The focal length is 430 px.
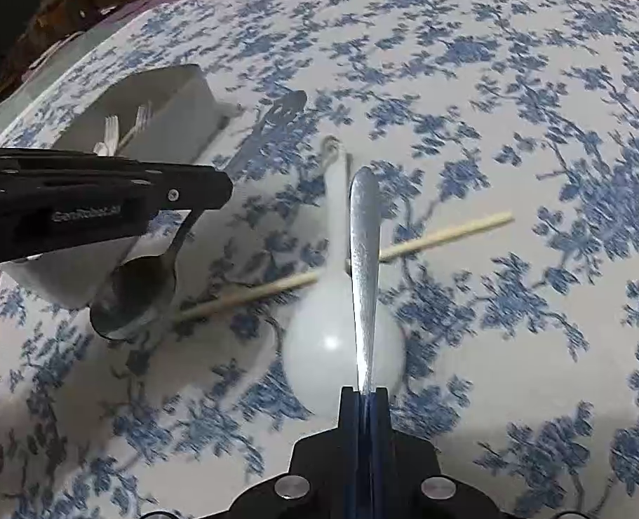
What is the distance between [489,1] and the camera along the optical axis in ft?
1.359

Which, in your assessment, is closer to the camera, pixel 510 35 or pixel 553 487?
pixel 553 487

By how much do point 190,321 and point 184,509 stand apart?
101 mm

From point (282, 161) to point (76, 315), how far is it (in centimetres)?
17.7

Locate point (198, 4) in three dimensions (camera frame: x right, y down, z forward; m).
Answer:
(-0.227, -0.462, 0.664)

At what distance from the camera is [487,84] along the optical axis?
0.302m

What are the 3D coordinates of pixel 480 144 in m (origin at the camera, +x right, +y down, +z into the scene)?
(0.102, -0.077, 0.261)

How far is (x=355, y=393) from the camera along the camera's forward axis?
0.115m

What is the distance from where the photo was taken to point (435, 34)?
14.75 inches

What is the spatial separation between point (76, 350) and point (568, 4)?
59.7 cm

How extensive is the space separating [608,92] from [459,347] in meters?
0.259

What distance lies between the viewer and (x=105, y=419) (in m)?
0.205

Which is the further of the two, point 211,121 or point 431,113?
point 211,121

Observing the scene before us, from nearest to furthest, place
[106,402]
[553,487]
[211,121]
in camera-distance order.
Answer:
[553,487]
[106,402]
[211,121]

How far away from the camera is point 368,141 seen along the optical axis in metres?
0.286

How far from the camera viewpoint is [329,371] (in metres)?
0.174

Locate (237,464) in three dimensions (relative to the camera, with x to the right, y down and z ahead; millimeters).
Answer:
(-38, 90, 175)

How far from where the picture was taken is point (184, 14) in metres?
0.647

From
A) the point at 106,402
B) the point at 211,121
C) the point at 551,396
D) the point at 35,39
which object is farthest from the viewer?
the point at 35,39

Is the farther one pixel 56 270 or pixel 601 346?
pixel 56 270

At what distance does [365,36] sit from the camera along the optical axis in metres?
0.399

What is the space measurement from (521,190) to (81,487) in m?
0.298

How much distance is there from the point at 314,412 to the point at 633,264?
0.587 ft
